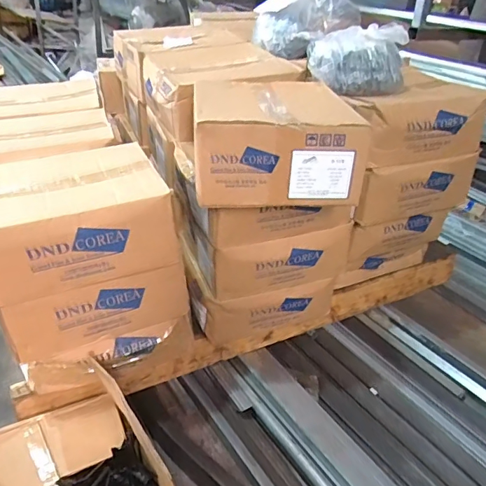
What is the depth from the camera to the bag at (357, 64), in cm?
97.9
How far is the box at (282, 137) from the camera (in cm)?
84.8
